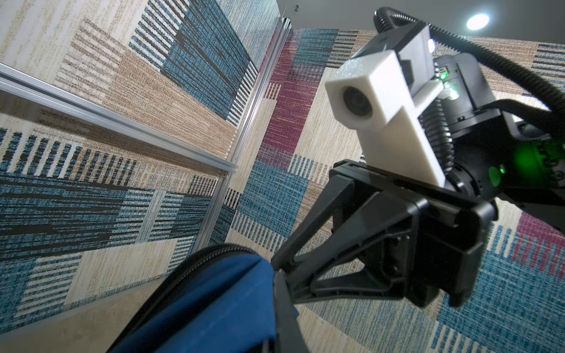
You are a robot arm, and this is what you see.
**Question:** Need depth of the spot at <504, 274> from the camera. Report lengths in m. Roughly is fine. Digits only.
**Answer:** 0.44

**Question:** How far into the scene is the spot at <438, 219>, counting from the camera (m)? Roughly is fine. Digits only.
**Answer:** 0.11

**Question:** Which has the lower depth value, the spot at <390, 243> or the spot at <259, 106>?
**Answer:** spot at <390, 243>

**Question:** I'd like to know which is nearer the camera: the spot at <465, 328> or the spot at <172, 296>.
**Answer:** spot at <172, 296>

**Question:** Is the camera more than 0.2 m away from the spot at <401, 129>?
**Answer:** No.

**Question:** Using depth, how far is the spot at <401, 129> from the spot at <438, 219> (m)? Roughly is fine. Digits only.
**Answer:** 0.05

